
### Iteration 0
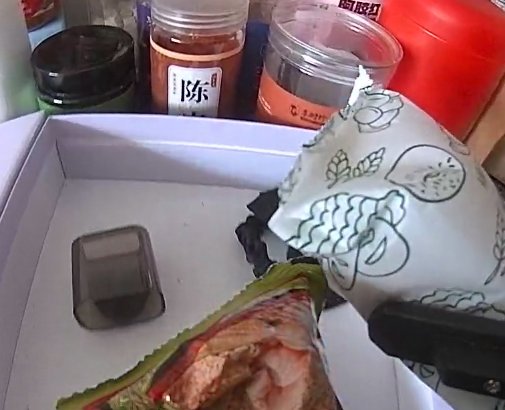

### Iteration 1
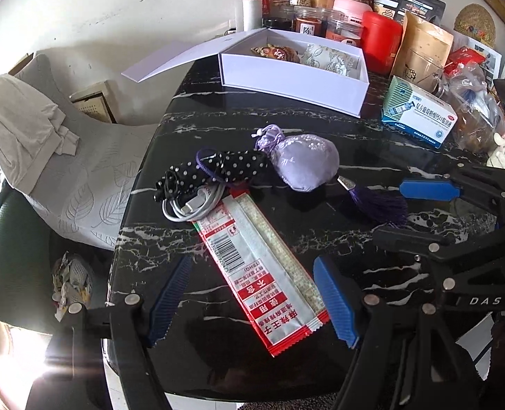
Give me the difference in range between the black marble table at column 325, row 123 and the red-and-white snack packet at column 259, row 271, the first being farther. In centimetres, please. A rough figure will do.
11 cm
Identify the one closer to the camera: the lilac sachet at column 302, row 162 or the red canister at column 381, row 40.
The lilac sachet
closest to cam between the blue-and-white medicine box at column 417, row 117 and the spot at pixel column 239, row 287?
The spot at pixel column 239, row 287
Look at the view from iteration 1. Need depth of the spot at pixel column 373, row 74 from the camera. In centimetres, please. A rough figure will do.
39 cm
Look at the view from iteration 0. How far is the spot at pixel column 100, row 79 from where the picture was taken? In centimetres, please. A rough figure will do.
25 cm
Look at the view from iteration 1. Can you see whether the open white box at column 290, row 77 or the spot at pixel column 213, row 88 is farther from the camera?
The spot at pixel column 213, row 88
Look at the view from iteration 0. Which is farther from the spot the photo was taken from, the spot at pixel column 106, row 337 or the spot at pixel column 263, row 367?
The spot at pixel column 106, row 337
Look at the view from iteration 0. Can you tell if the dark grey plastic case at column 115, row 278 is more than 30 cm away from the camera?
No
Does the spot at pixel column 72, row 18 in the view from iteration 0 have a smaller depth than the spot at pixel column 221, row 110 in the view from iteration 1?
No
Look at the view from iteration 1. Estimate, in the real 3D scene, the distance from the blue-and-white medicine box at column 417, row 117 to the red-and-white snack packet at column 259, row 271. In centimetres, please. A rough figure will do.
32 cm
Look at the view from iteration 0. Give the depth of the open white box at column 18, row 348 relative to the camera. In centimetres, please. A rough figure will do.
19 cm
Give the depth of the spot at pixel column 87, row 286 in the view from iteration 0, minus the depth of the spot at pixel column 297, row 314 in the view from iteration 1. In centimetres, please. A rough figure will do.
5 cm
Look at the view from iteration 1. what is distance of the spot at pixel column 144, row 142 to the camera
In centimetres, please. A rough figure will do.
67 cm
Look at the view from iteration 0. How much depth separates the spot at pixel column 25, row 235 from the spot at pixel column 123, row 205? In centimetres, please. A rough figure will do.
6 cm
